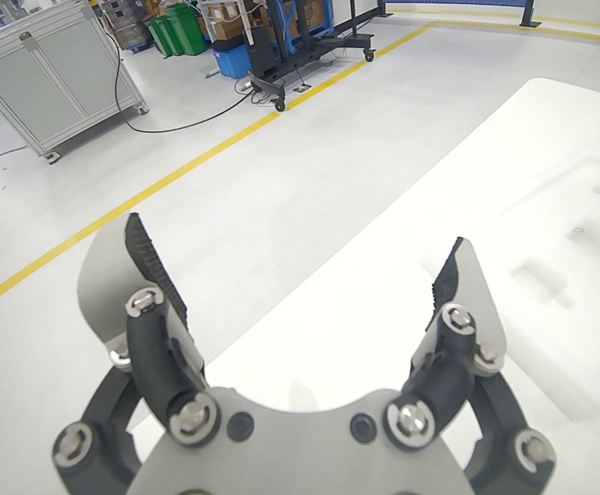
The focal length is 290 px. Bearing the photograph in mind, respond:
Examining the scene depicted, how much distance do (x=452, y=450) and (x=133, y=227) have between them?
287 millimetres

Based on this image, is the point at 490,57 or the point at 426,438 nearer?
the point at 426,438

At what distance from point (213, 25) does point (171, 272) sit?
2561 millimetres

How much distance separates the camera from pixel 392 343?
0.297 metres

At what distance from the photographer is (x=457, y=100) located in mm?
1658

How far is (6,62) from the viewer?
1.669 metres

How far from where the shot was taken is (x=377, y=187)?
51.88 inches

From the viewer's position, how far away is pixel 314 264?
1125mm

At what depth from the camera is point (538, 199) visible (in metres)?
0.335

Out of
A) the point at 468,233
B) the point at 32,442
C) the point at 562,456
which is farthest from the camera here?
the point at 32,442

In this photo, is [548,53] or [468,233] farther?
[548,53]

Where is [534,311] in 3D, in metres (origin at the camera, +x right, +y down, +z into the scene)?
(0.220, 0.061, 0.263)

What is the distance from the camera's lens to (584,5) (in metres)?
1.849

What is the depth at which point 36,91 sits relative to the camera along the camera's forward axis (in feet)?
6.114

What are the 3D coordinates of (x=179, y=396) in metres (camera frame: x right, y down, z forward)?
(-0.029, 0.036, 0.071)

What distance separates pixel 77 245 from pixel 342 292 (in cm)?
167.3

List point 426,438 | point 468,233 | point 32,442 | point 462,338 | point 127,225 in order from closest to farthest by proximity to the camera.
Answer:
point 426,438 < point 462,338 < point 127,225 < point 468,233 < point 32,442

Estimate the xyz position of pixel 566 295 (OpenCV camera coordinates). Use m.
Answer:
(0.254, 0.046, 0.263)

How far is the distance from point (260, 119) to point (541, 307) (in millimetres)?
2028

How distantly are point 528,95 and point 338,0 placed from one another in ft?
10.007

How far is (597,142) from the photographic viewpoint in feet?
1.363

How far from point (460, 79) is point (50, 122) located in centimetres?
298.1
